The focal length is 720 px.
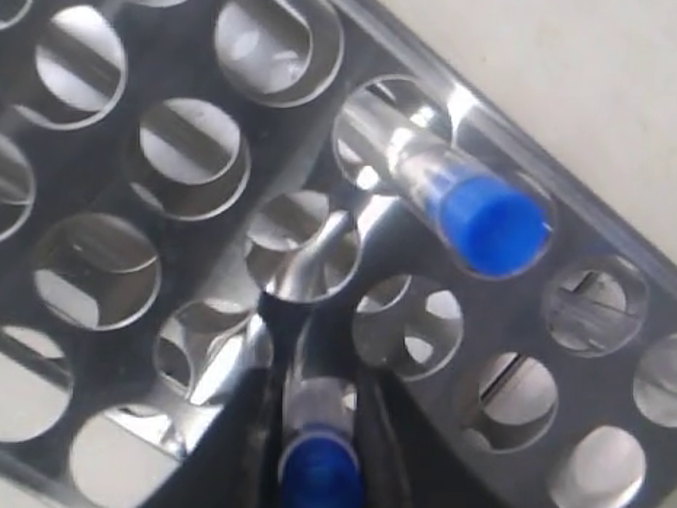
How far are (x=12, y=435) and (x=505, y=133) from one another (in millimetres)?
106

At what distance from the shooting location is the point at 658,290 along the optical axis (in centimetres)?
14.3

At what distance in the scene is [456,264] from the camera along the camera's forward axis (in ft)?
0.447

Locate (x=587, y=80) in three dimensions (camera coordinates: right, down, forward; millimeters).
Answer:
(77, -54, 223)

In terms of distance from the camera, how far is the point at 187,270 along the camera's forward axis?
0.130m

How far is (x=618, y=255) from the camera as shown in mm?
140

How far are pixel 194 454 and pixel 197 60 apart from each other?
0.216ft

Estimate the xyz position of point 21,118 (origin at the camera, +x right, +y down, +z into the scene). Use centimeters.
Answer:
(-5.3, -2.3, 11.9)

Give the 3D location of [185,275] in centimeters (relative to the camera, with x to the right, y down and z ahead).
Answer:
(-2.8, 0.4, 13.1)

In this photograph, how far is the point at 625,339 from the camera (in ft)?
0.474

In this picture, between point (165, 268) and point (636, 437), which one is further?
point (636, 437)

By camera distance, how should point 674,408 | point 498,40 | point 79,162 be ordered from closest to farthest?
point 79,162 → point 674,408 → point 498,40

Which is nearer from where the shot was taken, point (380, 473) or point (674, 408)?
point (380, 473)

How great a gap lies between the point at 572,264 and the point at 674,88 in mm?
121

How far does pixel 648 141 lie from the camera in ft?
0.759

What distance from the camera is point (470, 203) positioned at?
0.098 metres

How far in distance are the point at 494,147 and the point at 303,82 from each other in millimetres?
37

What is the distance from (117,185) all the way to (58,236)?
14 mm

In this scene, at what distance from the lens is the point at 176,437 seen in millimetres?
139

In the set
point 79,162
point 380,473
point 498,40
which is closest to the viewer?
point 380,473

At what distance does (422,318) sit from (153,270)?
52 mm

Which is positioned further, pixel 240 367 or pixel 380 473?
pixel 240 367

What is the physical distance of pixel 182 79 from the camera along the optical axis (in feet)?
0.397
